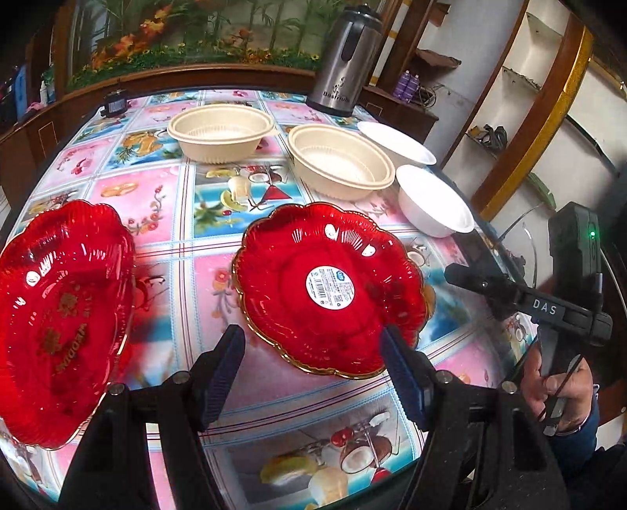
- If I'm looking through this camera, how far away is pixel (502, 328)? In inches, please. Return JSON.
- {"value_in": 9.4}
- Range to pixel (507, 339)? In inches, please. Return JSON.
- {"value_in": 9.1}
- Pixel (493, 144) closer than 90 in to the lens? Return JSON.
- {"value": true}
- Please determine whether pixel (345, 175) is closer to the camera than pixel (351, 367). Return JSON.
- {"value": false}
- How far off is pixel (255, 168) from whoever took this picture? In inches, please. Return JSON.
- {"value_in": 11.3}
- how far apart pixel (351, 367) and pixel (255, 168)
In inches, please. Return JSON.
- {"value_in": 10.1}
